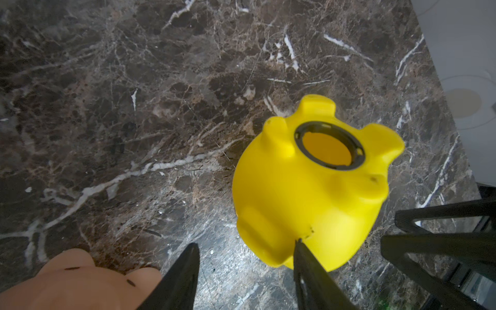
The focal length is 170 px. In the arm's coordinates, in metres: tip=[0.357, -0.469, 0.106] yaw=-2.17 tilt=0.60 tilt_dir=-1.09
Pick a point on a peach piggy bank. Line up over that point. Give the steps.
Peach piggy bank: pixel (71, 284)
Spot straight below the gripper: (219, 212)
Error right in the image ≈ -0.092 m
Error up in the image ≈ -0.018 m
Image right, in the arm's axes = (cos(yaw), sin(yaw)) = (cos(-2.17), sin(-2.17)) = (-0.564, -0.826)
Image up, in the arm's axes = (-sin(yaw), cos(yaw)) = (0.826, -0.564)
Move = error right × image right + error up × image up = -0.092 × (-0.564, -0.826) + (-0.018) × (0.826, -0.564) = (0.037, 0.086) m
Target = tip + move = (0.357, -0.469) + (0.037, 0.086) = (0.394, -0.383) m
Distance to move = √(0.037² + 0.086²) = 0.094 m
Lined up before the move (within 0.02 m)? 0.094 ≥ 0.02, so no
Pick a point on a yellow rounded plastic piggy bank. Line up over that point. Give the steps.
Yellow rounded plastic piggy bank: pixel (310, 190)
Spot straight below the gripper: (219, 212)
Error right in the image ≈ 0.037 m
Error up in the image ≈ 0.033 m
Image right, in the arm's axes = (cos(yaw), sin(yaw)) = (cos(-2.17), sin(-2.17)) = (-0.564, -0.826)
Image up, in the arm's axes = (-sin(yaw), cos(yaw)) = (0.826, -0.564)
Move = error right × image right + error up × image up = 0.037 × (-0.564, -0.826) + 0.033 × (0.826, -0.564) = (0.006, -0.049) m
Target = tip + move = (0.357, -0.469) + (0.006, -0.049) = (0.363, -0.518) m
Distance to move = √(0.006² + (-0.049)²) = 0.049 m
Lined up before the move (within 0.02 m)? 0.049 ≥ 0.02, so no
